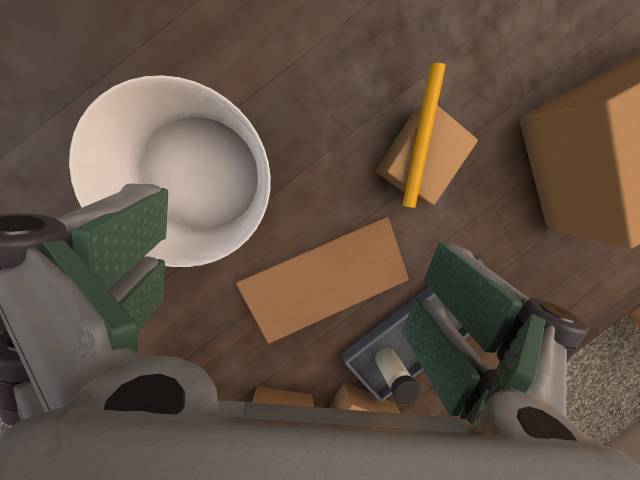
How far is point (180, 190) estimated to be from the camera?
405mm

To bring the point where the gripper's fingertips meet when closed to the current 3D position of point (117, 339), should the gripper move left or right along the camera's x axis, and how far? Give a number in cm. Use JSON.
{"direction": "left", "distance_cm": 2.3}

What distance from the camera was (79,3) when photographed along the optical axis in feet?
1.12

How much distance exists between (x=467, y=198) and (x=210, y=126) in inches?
16.21

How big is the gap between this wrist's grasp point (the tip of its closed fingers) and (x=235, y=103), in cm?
34.8

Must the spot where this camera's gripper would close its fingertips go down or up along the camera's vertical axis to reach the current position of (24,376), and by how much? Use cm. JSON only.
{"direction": "down", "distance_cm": 1.8}

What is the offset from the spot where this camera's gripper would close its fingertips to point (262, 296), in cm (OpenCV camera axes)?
(-8.2, 7.5, 33.0)

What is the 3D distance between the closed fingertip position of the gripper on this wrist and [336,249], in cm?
33.4

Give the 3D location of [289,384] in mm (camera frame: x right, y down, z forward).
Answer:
(-54, 254, 514)

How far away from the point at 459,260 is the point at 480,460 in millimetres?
89

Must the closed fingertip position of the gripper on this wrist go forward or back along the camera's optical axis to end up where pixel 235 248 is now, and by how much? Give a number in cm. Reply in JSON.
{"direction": "forward", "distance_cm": 18.6}

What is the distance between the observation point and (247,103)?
1.302ft

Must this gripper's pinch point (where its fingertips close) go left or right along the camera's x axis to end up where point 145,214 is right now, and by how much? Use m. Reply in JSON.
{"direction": "left", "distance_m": 0.049}

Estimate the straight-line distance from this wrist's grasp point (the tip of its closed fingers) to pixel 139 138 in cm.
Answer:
34.3

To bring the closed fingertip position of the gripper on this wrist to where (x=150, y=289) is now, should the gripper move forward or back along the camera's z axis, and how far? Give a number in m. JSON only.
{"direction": "back", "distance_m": 0.019}

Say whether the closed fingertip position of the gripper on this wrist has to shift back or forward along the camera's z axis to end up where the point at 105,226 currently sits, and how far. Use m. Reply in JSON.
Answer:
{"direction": "back", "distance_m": 0.055}

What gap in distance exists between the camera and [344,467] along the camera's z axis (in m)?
0.03

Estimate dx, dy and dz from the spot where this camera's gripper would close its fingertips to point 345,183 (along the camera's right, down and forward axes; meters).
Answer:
(0.047, -0.100, 0.318)

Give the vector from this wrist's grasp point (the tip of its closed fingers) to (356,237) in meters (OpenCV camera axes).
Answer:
(0.065, -0.017, 0.333)

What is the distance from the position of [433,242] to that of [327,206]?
195mm
